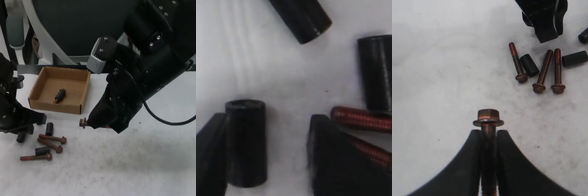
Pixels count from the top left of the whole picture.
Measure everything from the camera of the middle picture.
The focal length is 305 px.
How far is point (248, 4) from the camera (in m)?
0.143
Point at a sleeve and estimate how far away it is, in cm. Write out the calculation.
Position in the image: (246, 143)
Endpoints: (245, 99), (247, 187)
Span in pixels = sqrt((247 - 245)^2 + (187 - 99)^2) = 88 px
Actual span: about 3.7 cm
Depth = focal length * actual span / span in pixels = 305 * 3.7 / 88 = 12.8 cm
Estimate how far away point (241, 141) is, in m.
0.127
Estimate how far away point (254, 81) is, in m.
0.145
